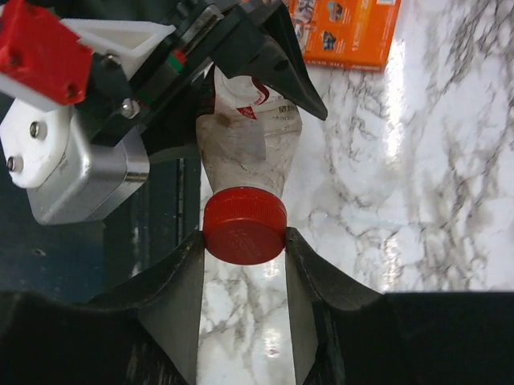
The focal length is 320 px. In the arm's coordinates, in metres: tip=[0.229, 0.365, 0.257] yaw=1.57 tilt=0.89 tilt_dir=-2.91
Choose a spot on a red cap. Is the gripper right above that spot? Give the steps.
Red cap: pixel (245, 218)
Spot straight below the gripper: (246, 235)
Gap right in the picture ~ 0.005 m
Gap up in the picture ~ 0.010 m
Picture right, in the arm's axes = (cos(yaw), sin(yaw)) = (cos(1.57), sin(1.57)) = (0.001, 1.000)
Picture up, in the arm's axes = (-sin(yaw), cos(yaw)) = (-1.000, 0.001)
Move = gap right * picture right + gap up * picture up = 0.005 * (0.001, 1.000) + 0.010 * (-1.000, 0.001) = (-0.010, 0.005) m
New position = tip + move = (0.229, 0.365) + (-0.010, 0.005) = (0.219, 0.370) m
Length of the move = sqrt((-0.010)**2 + 0.005**2) = 0.011 m
Lined up (within 0.02 m)? 0.011 < 0.02, so yes
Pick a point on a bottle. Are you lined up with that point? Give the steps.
Bottle: pixel (249, 127)
Spot straight below the gripper: (246, 235)
Gap right in the picture ~ -0.009 m
Gap up in the picture ~ 0.058 m
Picture right, in the arm's axes = (cos(yaw), sin(yaw)) = (cos(1.57), sin(1.57)) = (0.001, 1.000)
Picture up, in the arm's axes = (-sin(yaw), cos(yaw)) = (-1.000, 0.001)
Move = gap right * picture right + gap up * picture up = -0.009 * (0.001, 1.000) + 0.058 * (-1.000, 0.001) = (-0.058, -0.009) m
New position = tip + move = (0.229, 0.365) + (-0.058, -0.009) = (0.171, 0.356) m
Length of the move = sqrt((-0.058)**2 + (-0.009)**2) = 0.059 m
Lined up (within 0.02 m)? 0.059 >= 0.02, so no
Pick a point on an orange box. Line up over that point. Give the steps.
Orange box: pixel (347, 34)
Spot straight below the gripper: (246, 235)
Gap right in the picture ~ 0.046 m
Gap up in the picture ~ 0.188 m
Picture right, in the arm's axes = (cos(yaw), sin(yaw)) = (cos(1.57), sin(1.57)) = (0.001, 1.000)
Picture up, in the arm's axes = (-sin(yaw), cos(yaw)) = (-1.000, 0.001)
Move = gap right * picture right + gap up * picture up = 0.046 * (0.001, 1.000) + 0.188 * (-1.000, 0.001) = (-0.188, 0.046) m
New position = tip + move = (0.229, 0.365) + (-0.188, 0.046) = (0.041, 0.411) m
Length of the move = sqrt((-0.188)**2 + 0.046**2) = 0.194 m
Lined up already (within 0.02 m)? 0.194 >= 0.02, so no
